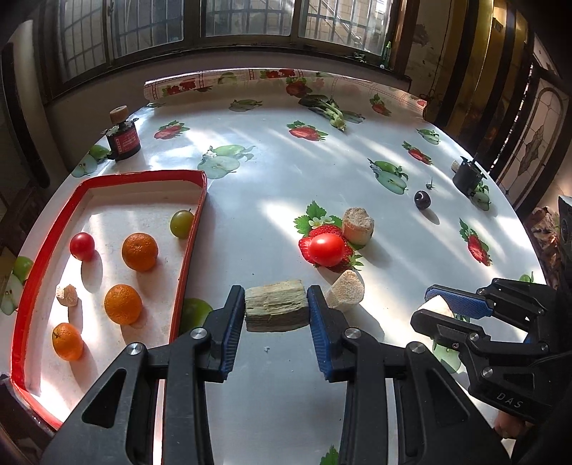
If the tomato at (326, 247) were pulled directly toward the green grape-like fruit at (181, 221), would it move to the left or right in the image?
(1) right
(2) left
(2) left
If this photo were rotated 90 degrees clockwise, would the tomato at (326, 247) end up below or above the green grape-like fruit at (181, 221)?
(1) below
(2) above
(1) below
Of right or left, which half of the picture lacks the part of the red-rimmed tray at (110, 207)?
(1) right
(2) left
(1) right
